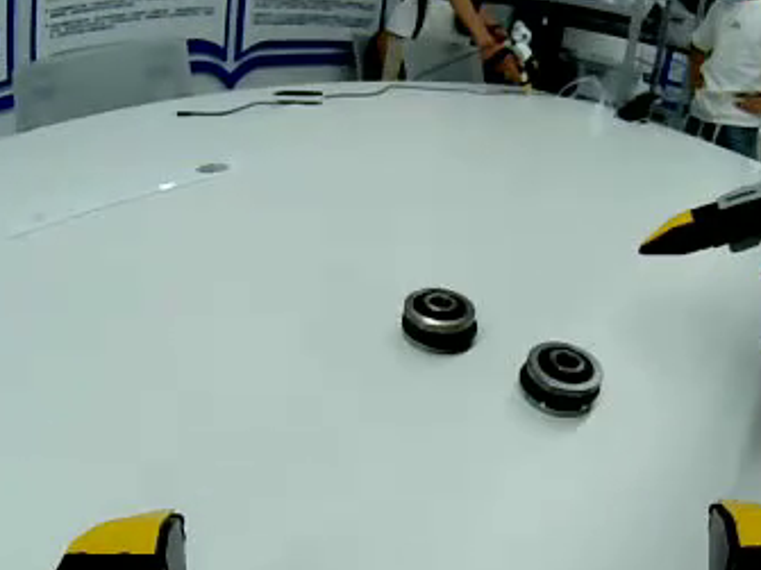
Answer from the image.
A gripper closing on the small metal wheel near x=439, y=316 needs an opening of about 4 centimetres.
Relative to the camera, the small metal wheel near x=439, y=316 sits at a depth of 27 centimetres.
